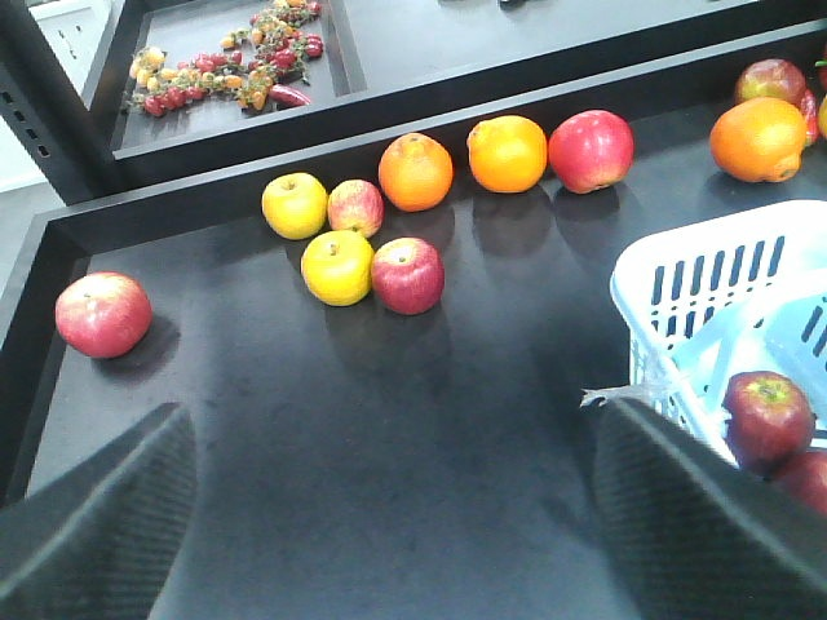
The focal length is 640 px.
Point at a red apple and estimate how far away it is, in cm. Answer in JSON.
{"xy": [105, 309], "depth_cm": 66.2}
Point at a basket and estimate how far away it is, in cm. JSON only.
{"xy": [685, 293], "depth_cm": 52.8}
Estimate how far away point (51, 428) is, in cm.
65.6
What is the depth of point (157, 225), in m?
0.83
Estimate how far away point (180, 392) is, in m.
0.66
